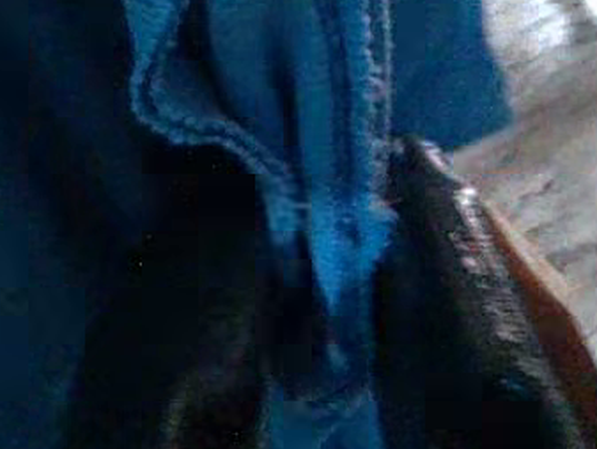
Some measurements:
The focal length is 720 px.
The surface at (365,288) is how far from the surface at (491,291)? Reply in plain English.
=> Straight-line distance, the surface at (491,291) to the surface at (365,288): 1.5 cm.
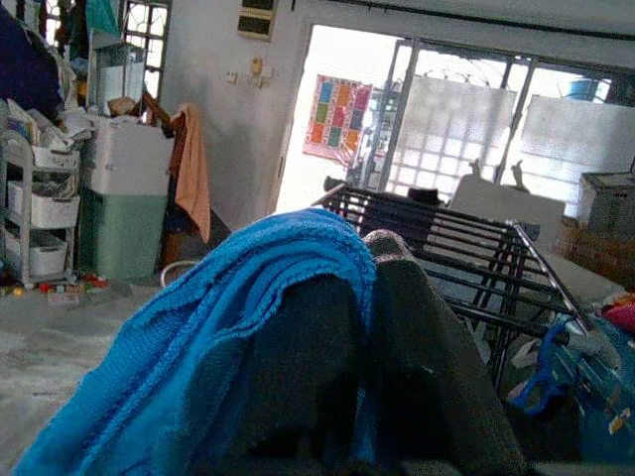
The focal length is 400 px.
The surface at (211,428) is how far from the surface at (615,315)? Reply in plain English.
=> Straight-line distance, the surface at (615,315) to the surface at (211,428): 134.5 cm.
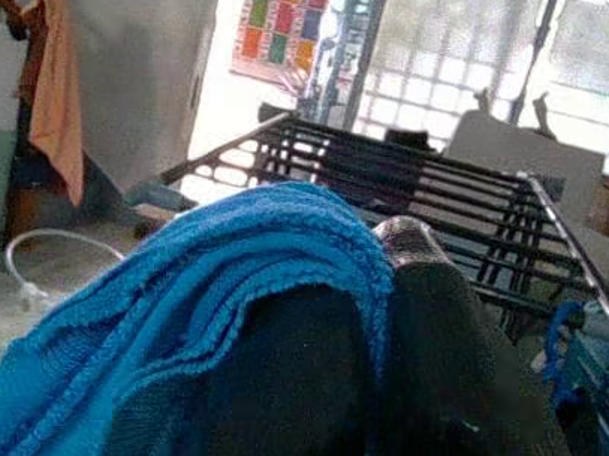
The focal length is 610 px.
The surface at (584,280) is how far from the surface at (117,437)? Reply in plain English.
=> Straight-line distance, the surface at (117,437) to the surface at (584,280): 79.9 cm.
